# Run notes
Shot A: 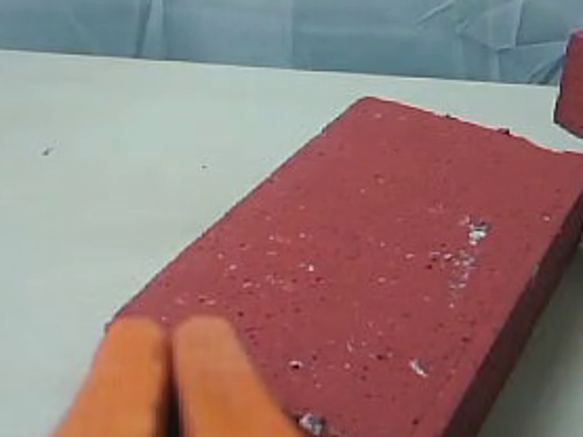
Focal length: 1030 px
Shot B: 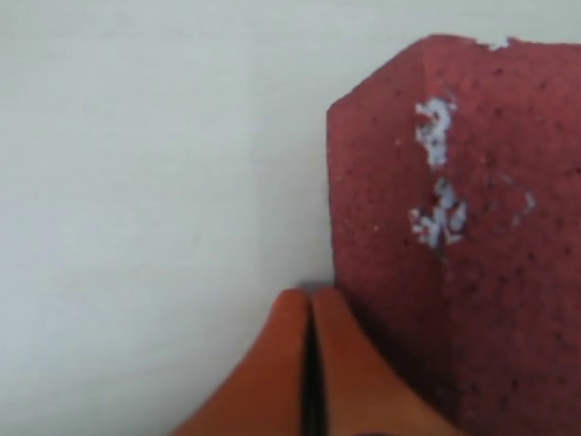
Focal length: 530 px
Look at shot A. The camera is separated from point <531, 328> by 47.0 centimeters.
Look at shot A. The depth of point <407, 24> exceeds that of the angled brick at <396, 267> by 33.6 centimeters.
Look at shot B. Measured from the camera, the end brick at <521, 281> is 8.5 centimeters away.
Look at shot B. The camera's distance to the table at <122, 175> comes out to 11.3 centimeters.
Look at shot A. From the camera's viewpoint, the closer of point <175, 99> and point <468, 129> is point <468, 129>.
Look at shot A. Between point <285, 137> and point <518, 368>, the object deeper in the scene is point <285, 137>.
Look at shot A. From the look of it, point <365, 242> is 43.0 centimeters from the camera.
